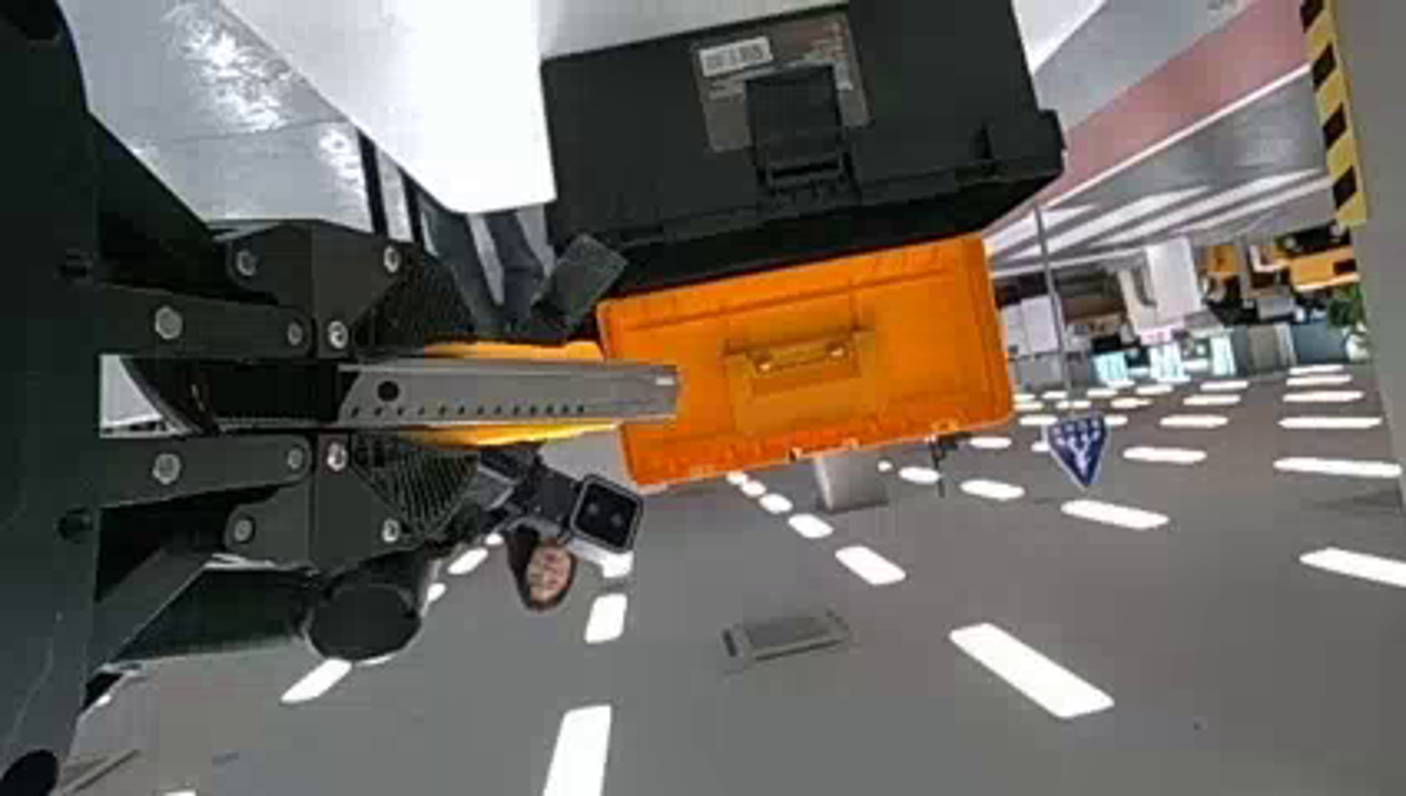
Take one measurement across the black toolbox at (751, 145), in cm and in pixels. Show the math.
Real size ~ 32.7 cm
Edges: (557, 181), (1033, 95)
Size in the image = sqrt((1033 - 557)**2 + (181 - 95)**2) = 484 px
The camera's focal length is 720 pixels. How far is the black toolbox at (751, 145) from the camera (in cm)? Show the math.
Depth = focal length * real size / size in the image = 720 * 32.7 / 484 = 48.6 cm
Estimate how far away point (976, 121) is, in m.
0.481
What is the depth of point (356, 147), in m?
2.272
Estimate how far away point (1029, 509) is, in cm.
669.3
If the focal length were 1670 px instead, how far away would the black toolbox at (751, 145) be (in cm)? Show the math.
Depth = focal length * real size / size in the image = 1670 * 32.7 / 484 = 112.8 cm
